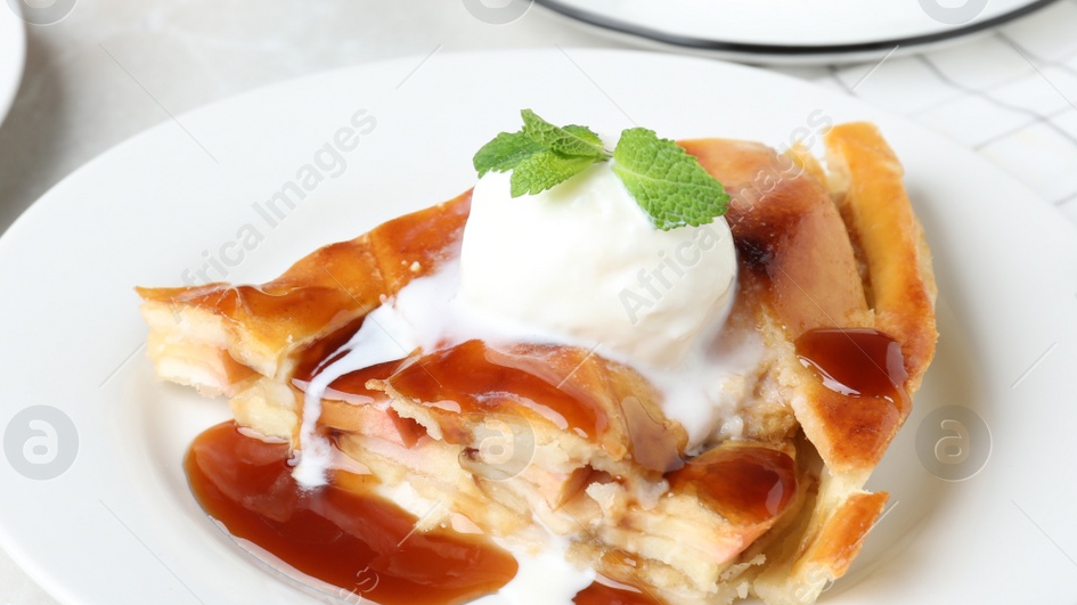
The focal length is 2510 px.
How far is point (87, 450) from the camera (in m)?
0.41
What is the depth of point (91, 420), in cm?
41.2
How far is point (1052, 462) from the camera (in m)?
0.40
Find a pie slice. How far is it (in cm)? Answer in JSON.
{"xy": [598, 409], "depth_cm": 39.4}
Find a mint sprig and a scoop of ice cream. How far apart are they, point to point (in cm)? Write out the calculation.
Mint sprig: at (630, 158), depth ≈ 40.7 cm
Scoop of ice cream: at (595, 268), depth ≈ 40.3 cm
Offset in the image plane ≈ 1.9 cm
Depth offset = 40.7 − 40.3 = 0.4 cm
Distance = √(offset in the image plane² + depth offset²) = √(1.9² + 0.4²) = 1.9 cm
